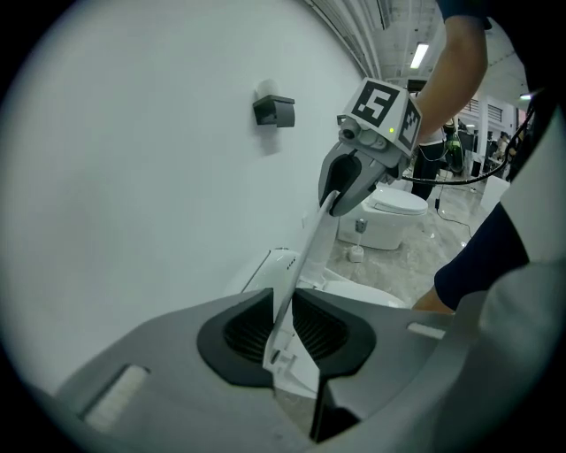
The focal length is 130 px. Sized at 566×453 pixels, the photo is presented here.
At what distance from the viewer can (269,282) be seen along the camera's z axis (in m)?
0.352

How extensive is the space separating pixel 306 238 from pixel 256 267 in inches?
30.86

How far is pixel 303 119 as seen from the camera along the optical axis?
745 mm

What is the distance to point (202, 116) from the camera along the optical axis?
0.343 m

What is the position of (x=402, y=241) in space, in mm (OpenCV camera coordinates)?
(1154, 169, 1011)

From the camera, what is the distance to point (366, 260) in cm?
98.0

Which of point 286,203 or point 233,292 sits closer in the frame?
point 233,292

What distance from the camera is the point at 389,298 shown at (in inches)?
14.39

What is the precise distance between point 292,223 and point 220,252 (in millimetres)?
504

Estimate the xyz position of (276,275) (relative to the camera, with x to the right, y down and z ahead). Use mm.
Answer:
(-16, 151, 377)

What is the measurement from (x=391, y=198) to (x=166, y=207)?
1.304 metres

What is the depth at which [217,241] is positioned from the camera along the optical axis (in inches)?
19.91

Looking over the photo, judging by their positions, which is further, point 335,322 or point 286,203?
point 286,203

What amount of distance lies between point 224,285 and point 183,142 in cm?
59.9

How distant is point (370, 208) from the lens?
2.940 ft

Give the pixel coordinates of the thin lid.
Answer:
[306,257]

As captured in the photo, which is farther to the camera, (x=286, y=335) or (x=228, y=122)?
(x=228, y=122)

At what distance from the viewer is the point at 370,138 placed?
14.5 centimetres
